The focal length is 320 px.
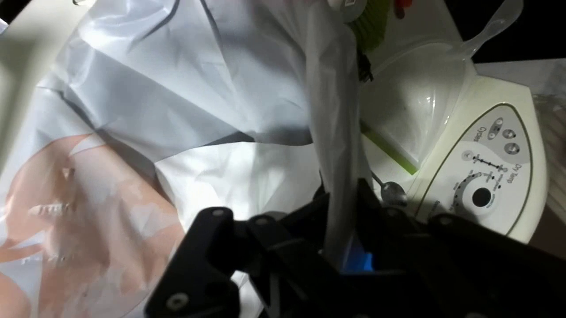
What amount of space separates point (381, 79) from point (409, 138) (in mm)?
124

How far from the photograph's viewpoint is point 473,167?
557 mm

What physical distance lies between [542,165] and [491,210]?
11.4cm

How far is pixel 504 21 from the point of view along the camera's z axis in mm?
458

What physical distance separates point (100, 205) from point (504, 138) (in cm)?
61.1

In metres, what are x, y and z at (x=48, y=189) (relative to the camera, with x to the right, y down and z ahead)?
(-0.217, 0.026, 0.299)

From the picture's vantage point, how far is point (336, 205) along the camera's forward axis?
135 millimetres

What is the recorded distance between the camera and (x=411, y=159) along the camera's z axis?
0.572 metres

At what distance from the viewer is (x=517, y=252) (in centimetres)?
10.2

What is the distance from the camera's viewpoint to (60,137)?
0.995ft

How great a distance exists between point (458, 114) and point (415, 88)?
11.4 cm

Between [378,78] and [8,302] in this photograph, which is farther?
[378,78]

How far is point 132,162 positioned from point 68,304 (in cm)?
14.7

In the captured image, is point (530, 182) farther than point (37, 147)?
Yes

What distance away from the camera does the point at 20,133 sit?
0.302 m

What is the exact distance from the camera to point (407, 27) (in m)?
0.502

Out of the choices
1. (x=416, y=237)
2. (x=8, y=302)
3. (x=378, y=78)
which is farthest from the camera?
(x=378, y=78)

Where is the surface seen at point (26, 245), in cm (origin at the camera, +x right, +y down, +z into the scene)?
(-23.1, 7.6, 29.1)

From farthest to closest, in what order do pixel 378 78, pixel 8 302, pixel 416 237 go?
pixel 378 78 > pixel 8 302 > pixel 416 237

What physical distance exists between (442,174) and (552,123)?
0.474m

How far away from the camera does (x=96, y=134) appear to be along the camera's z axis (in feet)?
1.002

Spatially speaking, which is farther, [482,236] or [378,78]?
[378,78]

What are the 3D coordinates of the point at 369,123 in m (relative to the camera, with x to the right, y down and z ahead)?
(0.133, -0.059, 0.509)
